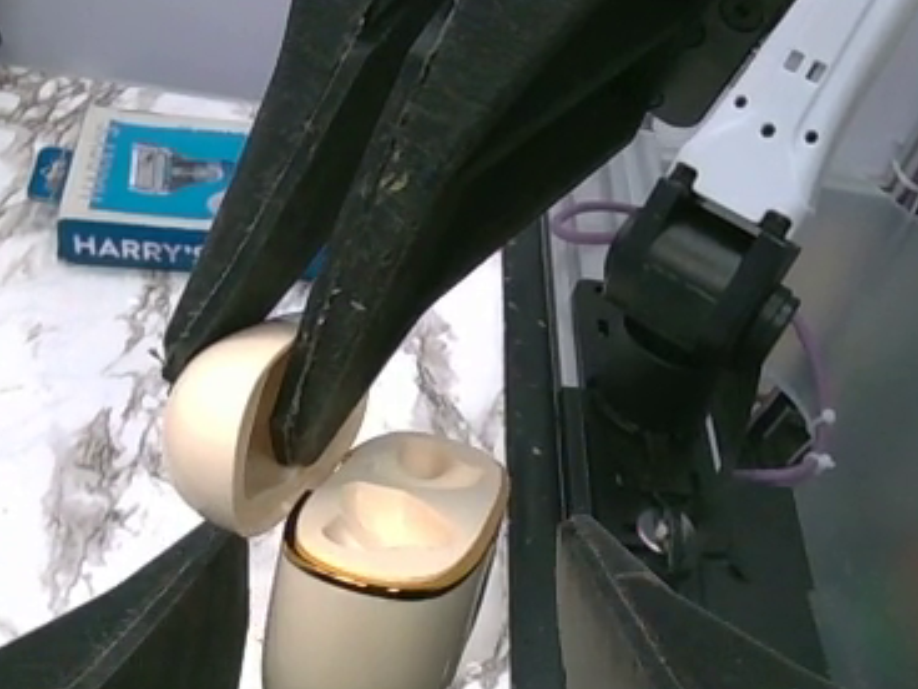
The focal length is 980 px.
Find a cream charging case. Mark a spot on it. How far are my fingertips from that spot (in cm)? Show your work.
Where the fingertips would meet: at (401, 542), depth ~ 14.9 cm
Cream charging case: at (390, 545), depth ~ 11.3 cm
Ahead = object depth - fingertip depth = 11.3 - 14.9 = -3.6 cm
Right of the fingertips ~ 0.0 cm
Down from the fingertips ~ -0.4 cm
Total distance = sqrt(ahead**2 + right**2 + down**2) = sqrt((-3.6)**2 + 0.0**2 + (-0.4)**2) = 3.6 cm
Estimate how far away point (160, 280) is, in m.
0.563
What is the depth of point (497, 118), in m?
0.106
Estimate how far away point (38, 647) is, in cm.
9.4
